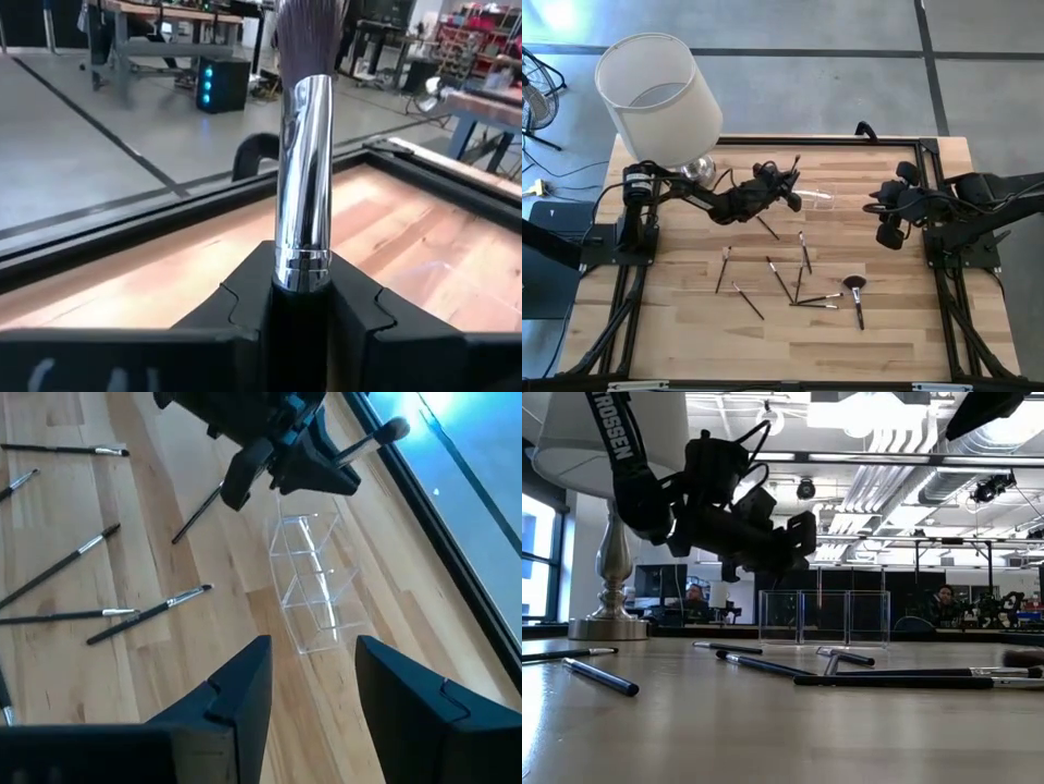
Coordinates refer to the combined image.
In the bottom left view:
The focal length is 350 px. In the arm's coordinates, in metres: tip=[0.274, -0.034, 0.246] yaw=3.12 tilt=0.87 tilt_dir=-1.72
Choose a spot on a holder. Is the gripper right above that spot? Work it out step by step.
Holder: pixel (307, 584)
Where the gripper would land: (255, 737)
Gap right in the image ~ 0.052 m
Gap up in the image ~ 0.169 m
Image right, in the arm's axes = (cos(yaw), sin(yaw)) = (cos(3.12), sin(3.12)) = (-1.000, 0.022)
Image up, in the arm's axes = (-sin(yaw), cos(yaw)) = (-0.022, -1.000)
Move = gap right * image right + gap up * image up = 0.052 * (-1.000, 0.022) + 0.169 * (-0.022, -1.000) = (-0.056, -0.168) m
New position = tip + move = (0.274, -0.034) + (-0.056, -0.168) = (0.218, -0.202) m
Length of the move = sqrt((-0.056)**2 + (-0.168)**2) = 0.177 m
Lined up (within 0.02 m)? 0.177 >= 0.02, so no
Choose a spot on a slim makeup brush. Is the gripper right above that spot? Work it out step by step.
Slim makeup brush: pixel (366, 441)
Where the gripper would land: (255, 737)
Gap right in the image ~ 0.070 m
Gap up in the image ~ 0.217 m
Image right, in the arm's axes = (cos(yaw), sin(yaw)) = (cos(3.12), sin(3.12)) = (-1.000, 0.022)
Image up, in the arm's axes = (-sin(yaw), cos(yaw)) = (-0.022, -1.000)
Move = gap right * image right + gap up * image up = 0.070 * (-1.000, 0.022) + 0.217 * (-0.022, -1.000) = (-0.075, -0.215) m
New position = tip + move = (0.274, -0.034) + (-0.075, -0.215) = (0.199, -0.249) m
Length of the move = sqrt((-0.075)**2 + (-0.215)**2) = 0.228 m
Lined up (within 0.02 m)? 0.228 >= 0.02, so no
